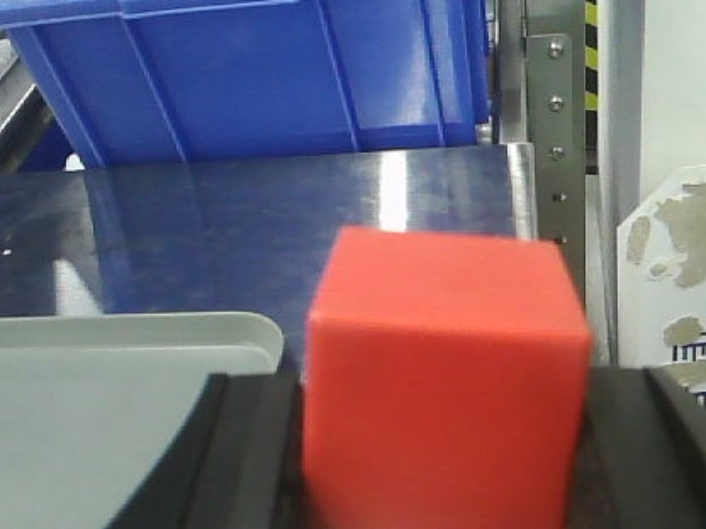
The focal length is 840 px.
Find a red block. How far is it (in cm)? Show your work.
Position in the image: (447, 365)
Edge pixels: (306, 386), (581, 407)
Apparent span = √((581 - 306)² + (407 - 386)²) = 276 px
Actual span ≈ 3.3 cm
Distance = focal length · actual span / apparent span = 840 · 3.3 / 276 = 10.0 cm
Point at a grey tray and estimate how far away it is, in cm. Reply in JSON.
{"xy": [33, 423], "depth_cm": 40.7}
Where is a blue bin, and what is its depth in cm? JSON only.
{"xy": [341, 38], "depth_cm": 56.6}
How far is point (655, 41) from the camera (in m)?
0.795
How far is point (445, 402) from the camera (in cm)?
9.9
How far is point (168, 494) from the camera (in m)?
0.086
